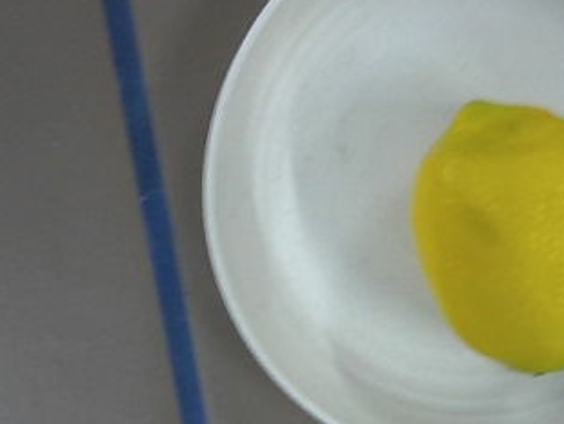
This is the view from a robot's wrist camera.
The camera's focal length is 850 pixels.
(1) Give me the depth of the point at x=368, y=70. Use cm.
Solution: Roughly 30.4 centimeters.
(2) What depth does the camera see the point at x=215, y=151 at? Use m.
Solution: The depth is 0.285 meters.
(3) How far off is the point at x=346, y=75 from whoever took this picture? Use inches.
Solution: Estimated at 11.9 inches.
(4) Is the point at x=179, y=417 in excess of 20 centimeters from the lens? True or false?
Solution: true
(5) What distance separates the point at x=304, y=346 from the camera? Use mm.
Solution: That's 305 millimeters.
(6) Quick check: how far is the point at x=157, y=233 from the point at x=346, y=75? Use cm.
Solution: Around 9.0 centimeters.
